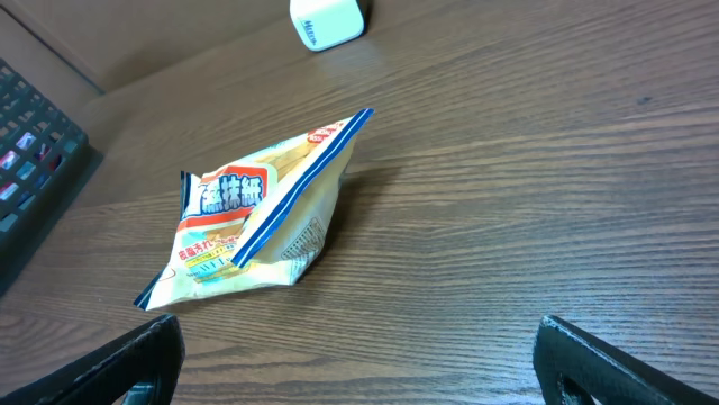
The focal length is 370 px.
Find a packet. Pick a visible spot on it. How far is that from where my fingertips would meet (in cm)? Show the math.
Where the fingertips would meet: at (355, 334), depth ≈ 9.5 cm
Packet: at (258, 204), depth ≈ 24.6 cm
Ahead = object depth - fingertip depth = 24.6 - 9.5 = 15.1 cm
Right of the fingertips ≈ -6.5 cm
Down from the fingertips ≈ -3.3 cm
Straight-line distance = sqrt(ahead^2 + right^2 + down^2) = sqrt(15.1^2 + (-6.5)^2 + (-3.3)^2) = 16.8 cm
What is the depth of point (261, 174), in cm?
26.7
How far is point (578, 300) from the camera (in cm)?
18.4
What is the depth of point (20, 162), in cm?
51.1
